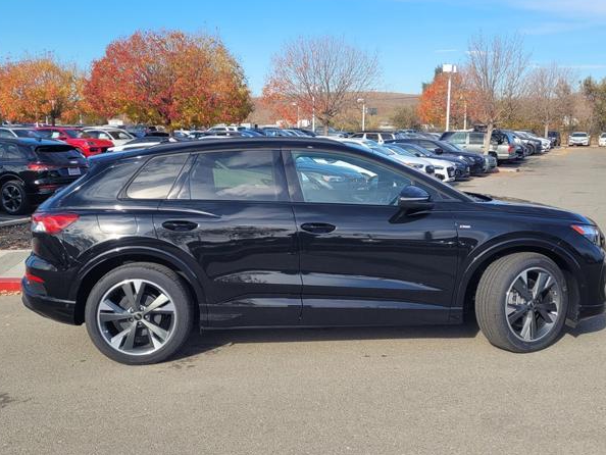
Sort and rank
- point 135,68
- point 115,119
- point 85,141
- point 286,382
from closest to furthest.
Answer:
point 286,382 < point 85,141 < point 135,68 < point 115,119

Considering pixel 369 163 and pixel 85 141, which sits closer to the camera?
pixel 369 163

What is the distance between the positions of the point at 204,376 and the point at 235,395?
407 mm

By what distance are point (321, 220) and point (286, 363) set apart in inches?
44.4

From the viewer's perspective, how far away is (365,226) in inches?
180

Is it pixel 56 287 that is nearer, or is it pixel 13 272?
pixel 56 287

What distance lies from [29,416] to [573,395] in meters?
3.53

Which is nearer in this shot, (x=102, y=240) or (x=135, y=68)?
(x=102, y=240)

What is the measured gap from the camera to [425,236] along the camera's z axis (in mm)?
4627

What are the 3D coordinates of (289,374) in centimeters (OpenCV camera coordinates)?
(-10, 107, 448)

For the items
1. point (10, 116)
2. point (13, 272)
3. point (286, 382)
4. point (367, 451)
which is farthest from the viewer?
point (10, 116)

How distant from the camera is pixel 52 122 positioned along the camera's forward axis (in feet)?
184

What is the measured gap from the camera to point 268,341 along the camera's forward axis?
17.1ft

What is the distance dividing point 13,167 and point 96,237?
9353mm

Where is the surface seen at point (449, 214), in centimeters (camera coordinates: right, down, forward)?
(112, -10, 469)

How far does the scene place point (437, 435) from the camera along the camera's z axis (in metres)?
3.56

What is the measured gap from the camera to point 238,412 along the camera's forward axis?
3.90 m

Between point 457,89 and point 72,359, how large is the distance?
47.3 meters

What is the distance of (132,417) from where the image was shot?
385 centimetres

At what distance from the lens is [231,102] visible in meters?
41.6

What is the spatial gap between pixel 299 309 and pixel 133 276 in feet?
4.13

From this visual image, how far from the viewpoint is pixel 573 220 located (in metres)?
4.87

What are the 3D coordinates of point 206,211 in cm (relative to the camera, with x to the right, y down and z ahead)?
(-72, -12, 461)
